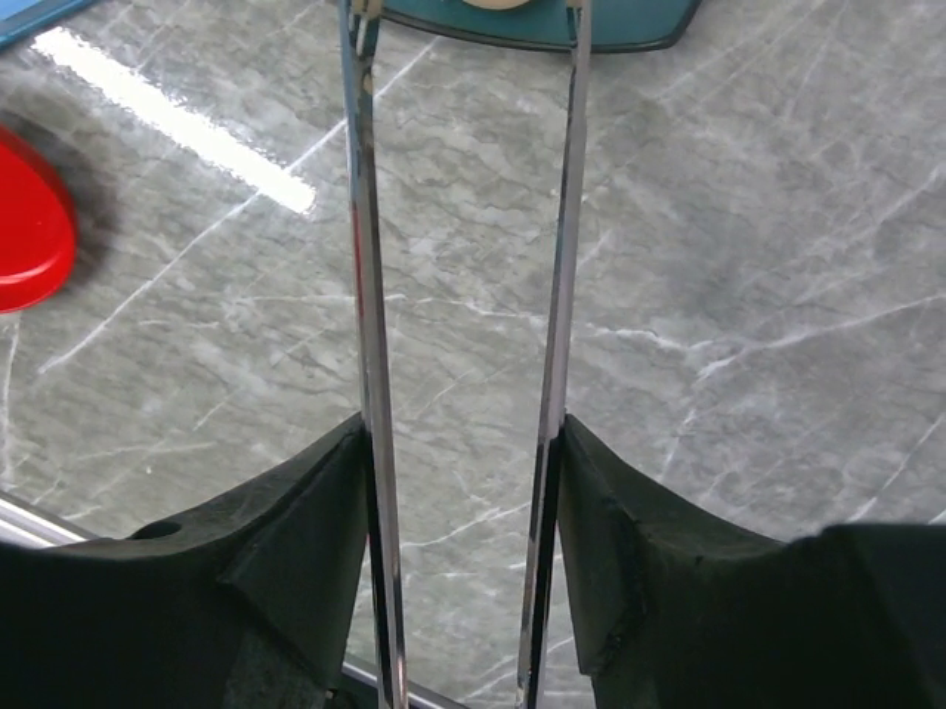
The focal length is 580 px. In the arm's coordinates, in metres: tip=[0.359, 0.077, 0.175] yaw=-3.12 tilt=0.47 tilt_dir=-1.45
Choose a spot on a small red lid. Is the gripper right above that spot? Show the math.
Small red lid: at (37, 213)
Spot straight below the gripper: (492, 261)
Gap right in the picture ≈ -0.225 m
Gap up in the picture ≈ 0.027 m
Picture right, in the arm's axes = (cos(yaw), sin(yaw)) = (cos(-3.12), sin(-3.12)) = (-1.000, -0.022)
Picture up, in the arm's axes = (-sin(yaw), cos(yaw)) = (0.022, -1.000)
Move = gap right * picture right + gap up * picture up = -0.225 * (-1.000, -0.022) + 0.027 * (0.022, -1.000) = (0.226, -0.022) m
Goal = tip + move = (0.359, 0.077) + (0.226, -0.022) = (0.585, 0.055) m
Length of the move = sqrt(0.226^2 + (-0.022)^2) = 0.227 m
Lined up (within 0.02 m)? 0.227 >= 0.02, so no
